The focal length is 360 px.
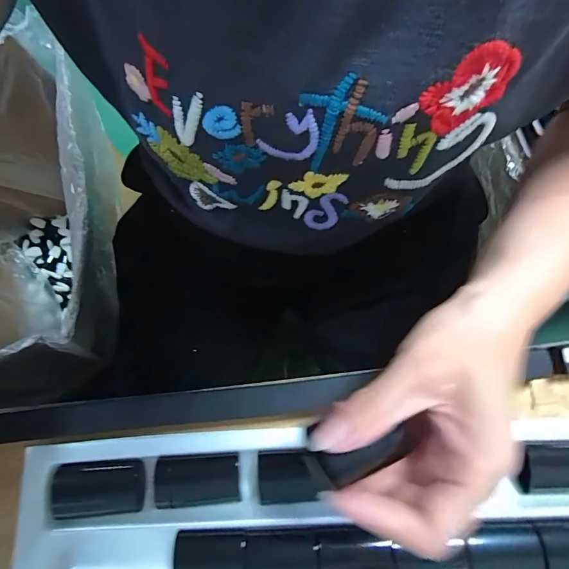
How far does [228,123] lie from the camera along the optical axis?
0.197 meters

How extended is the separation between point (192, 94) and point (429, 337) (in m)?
0.174

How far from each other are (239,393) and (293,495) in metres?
0.079

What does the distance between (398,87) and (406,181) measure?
0.213ft

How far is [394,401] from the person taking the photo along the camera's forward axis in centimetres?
16.6

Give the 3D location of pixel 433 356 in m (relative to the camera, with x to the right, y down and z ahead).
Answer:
(0.070, 0.034, 0.171)

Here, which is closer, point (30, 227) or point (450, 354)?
point (450, 354)

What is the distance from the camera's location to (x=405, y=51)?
0.541 ft

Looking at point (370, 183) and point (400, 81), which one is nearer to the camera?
point (400, 81)

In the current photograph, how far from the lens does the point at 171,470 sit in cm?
25.5

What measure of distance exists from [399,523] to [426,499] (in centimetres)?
1.6

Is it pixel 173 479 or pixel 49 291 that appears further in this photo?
pixel 49 291

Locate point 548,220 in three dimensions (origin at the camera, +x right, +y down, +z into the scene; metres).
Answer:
(0.162, -0.039, 0.222)

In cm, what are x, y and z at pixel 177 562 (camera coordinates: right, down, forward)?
(-7.0, 18.1, 23.5)

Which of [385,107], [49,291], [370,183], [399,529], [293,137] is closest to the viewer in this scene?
[399,529]

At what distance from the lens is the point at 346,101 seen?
0.183 metres

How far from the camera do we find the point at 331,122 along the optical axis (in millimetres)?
191

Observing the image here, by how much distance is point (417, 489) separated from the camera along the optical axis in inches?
6.66

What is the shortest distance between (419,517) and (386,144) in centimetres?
18.1

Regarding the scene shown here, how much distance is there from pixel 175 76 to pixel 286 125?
6.2 cm

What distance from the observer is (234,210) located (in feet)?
0.971

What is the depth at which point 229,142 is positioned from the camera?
210 millimetres

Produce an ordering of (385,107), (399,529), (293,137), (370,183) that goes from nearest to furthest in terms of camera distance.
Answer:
(399,529)
(385,107)
(293,137)
(370,183)
